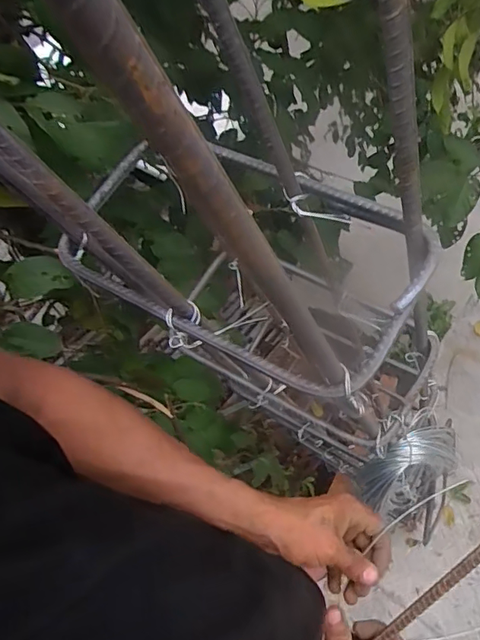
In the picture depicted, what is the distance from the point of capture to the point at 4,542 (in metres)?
0.219

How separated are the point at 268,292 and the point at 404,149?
11.9 centimetres

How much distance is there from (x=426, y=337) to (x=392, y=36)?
1.183ft

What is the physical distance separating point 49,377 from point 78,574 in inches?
6.85

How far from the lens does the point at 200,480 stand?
1.369 feet

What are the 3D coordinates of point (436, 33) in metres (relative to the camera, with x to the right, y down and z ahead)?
(0.379, -0.543, 0.906)

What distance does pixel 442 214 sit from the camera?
928mm

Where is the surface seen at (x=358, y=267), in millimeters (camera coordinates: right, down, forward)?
(248, -105, 976)

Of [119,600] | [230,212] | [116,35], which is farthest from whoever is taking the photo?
[119,600]

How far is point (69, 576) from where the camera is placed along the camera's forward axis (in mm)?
243

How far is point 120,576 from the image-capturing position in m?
0.268

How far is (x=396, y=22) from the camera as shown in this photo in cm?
19.3

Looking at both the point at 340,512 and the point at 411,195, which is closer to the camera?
the point at 411,195

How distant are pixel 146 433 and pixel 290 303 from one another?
24.6 cm

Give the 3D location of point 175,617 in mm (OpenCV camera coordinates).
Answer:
(-33, 170, 288)

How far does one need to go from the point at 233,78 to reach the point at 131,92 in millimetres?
205

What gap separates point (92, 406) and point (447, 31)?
865 mm

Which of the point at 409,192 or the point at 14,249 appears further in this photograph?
the point at 14,249

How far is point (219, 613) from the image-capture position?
329 millimetres

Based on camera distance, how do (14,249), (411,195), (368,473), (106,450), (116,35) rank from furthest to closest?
(14,249) > (368,473) > (106,450) > (411,195) > (116,35)

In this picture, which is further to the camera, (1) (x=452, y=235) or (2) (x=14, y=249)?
(1) (x=452, y=235)

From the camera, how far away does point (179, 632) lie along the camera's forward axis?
28.4cm

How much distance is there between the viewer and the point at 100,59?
11.2 centimetres
